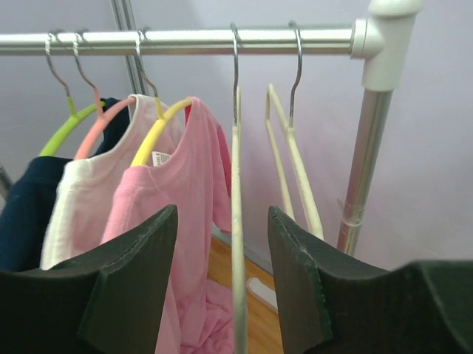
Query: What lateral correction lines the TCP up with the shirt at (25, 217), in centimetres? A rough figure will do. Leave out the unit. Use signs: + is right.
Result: -15
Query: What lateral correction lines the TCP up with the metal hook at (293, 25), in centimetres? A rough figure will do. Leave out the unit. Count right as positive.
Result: 5
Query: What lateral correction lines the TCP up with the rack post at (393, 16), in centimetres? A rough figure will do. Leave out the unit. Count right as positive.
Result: 10
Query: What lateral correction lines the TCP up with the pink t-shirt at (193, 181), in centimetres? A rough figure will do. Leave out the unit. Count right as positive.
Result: -4
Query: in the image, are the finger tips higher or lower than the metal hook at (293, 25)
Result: Lower
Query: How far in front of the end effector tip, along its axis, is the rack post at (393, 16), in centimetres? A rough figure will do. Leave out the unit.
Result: 11
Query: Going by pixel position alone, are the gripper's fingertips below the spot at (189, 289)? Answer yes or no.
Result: No
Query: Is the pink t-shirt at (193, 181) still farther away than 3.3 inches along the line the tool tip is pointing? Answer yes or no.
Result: Yes
